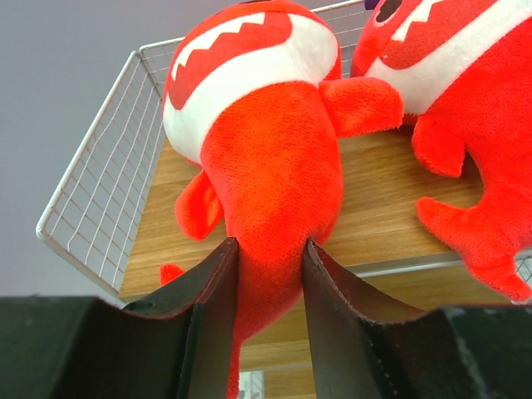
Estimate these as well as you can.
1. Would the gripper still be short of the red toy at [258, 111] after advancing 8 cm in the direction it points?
no
